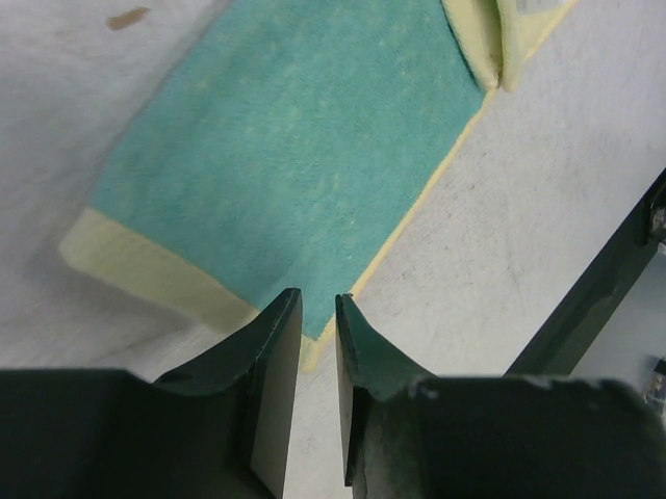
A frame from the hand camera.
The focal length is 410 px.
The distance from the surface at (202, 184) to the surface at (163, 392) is 10.8 centimetres.
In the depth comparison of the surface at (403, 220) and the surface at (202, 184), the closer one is the surface at (202, 184).
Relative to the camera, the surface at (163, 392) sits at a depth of 4.0 centimetres.
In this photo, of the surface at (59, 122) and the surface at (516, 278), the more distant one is the surface at (516, 278).
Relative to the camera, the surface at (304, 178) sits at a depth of 16.5 centimetres.
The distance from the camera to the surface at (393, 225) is 20.0 centimetres.
